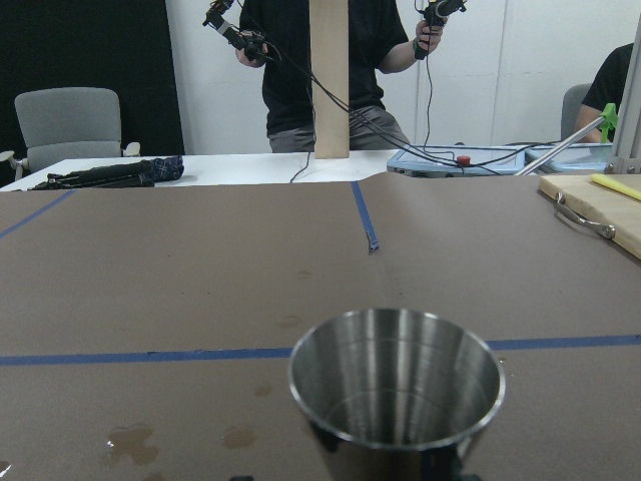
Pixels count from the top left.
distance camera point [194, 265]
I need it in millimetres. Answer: It's 432 millimetres away.
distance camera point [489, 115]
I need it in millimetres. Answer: It's 2525 millimetres away.
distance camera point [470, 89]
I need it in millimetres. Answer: It's 2467 millimetres away.
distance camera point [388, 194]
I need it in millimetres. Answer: It's 613 millimetres away.
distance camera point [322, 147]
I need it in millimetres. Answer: It's 1253 millimetres away.
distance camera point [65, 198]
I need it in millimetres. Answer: It's 640 millimetres away.
